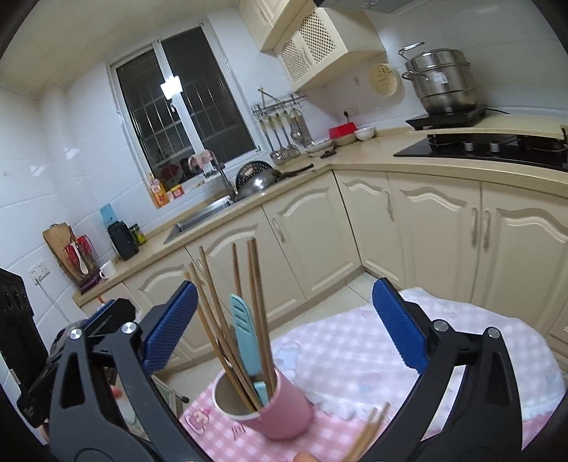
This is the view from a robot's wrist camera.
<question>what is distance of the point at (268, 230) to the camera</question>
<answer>1108 mm</answer>
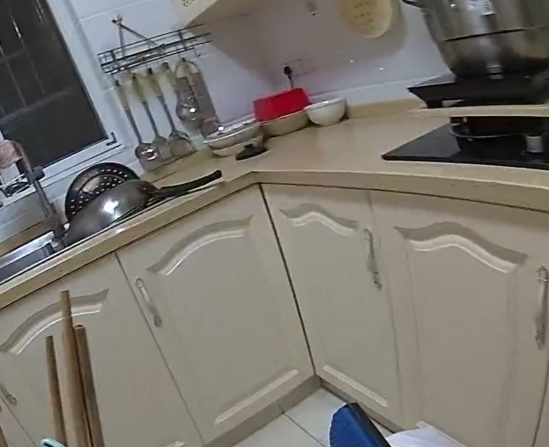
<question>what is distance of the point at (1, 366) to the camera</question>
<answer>853 mm</answer>
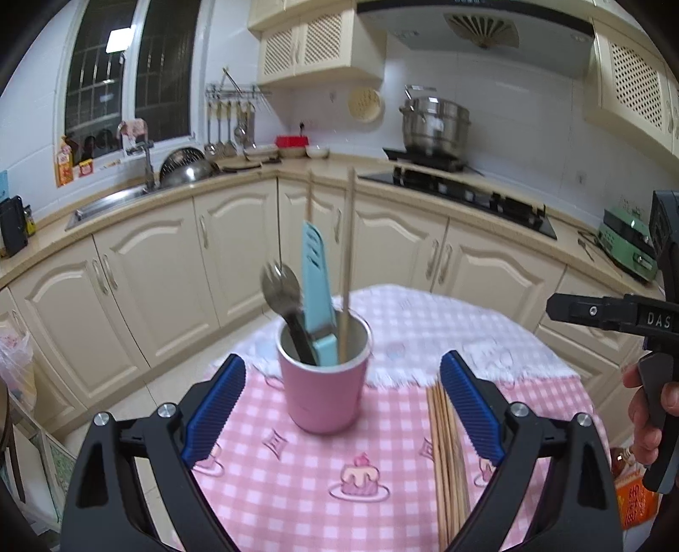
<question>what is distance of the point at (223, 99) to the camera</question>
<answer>1177 mm</answer>
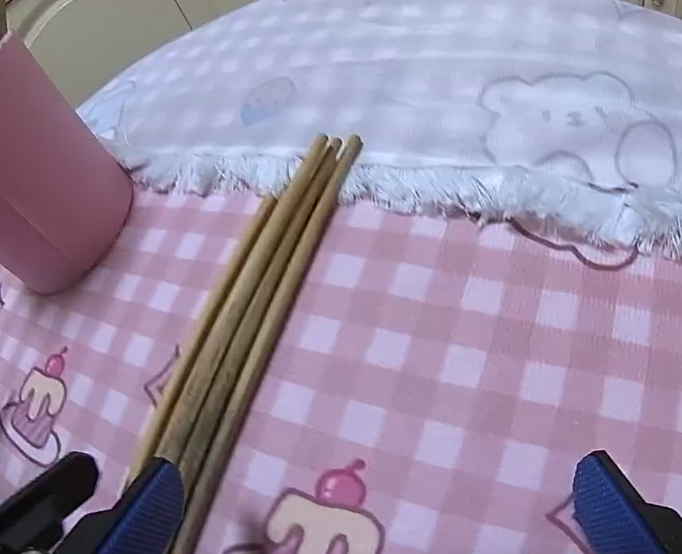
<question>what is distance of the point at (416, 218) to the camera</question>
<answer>173 mm</answer>
